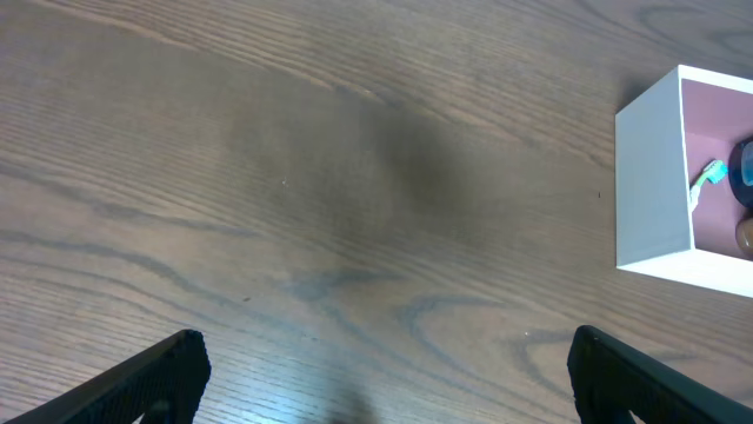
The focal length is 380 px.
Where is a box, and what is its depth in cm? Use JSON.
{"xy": [657, 124], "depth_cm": 37.7}
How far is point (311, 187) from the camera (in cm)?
38.5
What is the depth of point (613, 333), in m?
0.376
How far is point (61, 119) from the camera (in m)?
0.376
